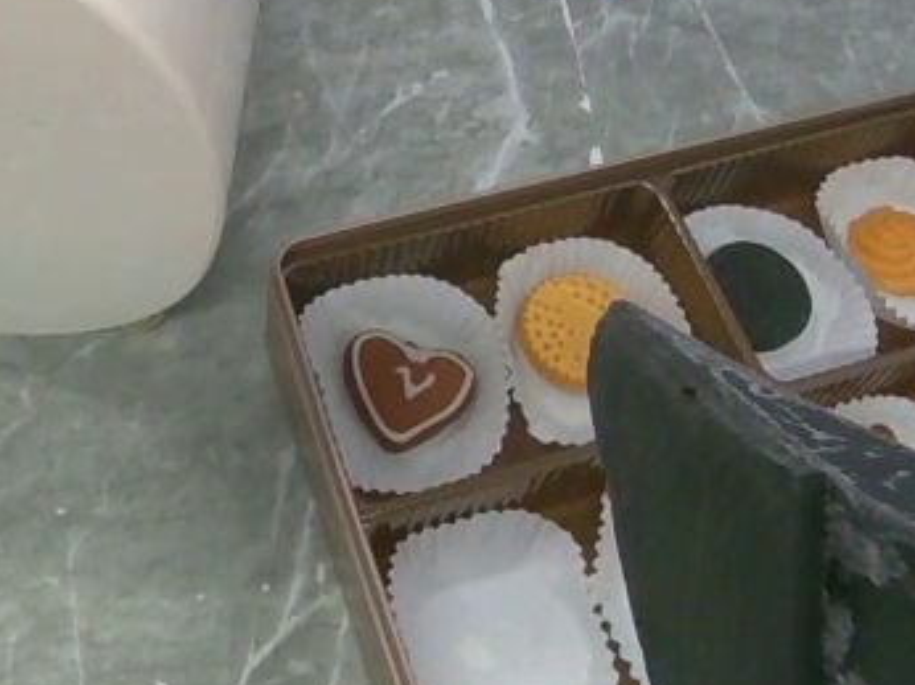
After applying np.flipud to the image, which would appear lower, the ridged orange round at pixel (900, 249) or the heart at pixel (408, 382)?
the ridged orange round
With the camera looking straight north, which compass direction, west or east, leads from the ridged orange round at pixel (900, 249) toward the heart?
west
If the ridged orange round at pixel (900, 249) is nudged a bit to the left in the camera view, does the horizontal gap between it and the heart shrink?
yes
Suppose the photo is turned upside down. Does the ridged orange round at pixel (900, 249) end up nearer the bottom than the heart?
yes
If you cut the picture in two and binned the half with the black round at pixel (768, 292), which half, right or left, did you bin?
right
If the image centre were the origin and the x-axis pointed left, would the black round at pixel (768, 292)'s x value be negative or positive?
negative
